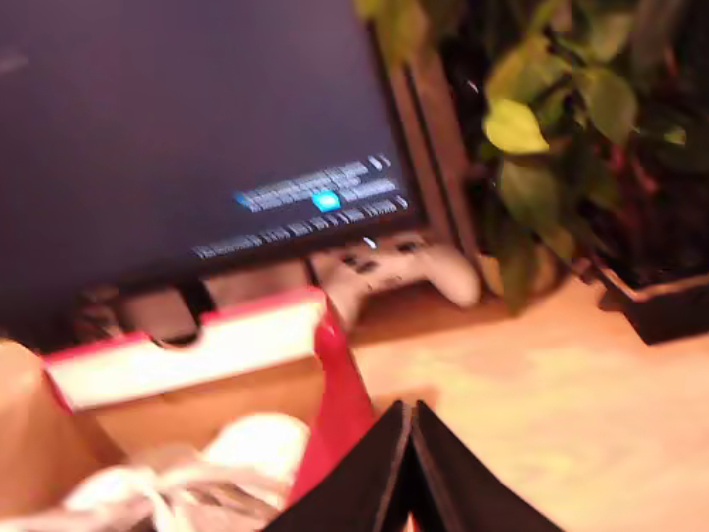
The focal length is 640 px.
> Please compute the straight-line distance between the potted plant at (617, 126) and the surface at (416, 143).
I'd say 0.136 m.
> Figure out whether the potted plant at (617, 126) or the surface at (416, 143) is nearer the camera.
Pretty sure it's the potted plant at (617, 126).
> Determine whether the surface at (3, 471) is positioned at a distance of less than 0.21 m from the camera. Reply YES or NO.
NO
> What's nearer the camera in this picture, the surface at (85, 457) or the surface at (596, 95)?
The surface at (596, 95) is nearer the lens.
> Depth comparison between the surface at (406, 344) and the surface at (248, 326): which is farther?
The surface at (406, 344).
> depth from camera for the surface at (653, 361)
Close to 0.407 m.
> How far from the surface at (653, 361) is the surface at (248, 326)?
I get 0.262 m.
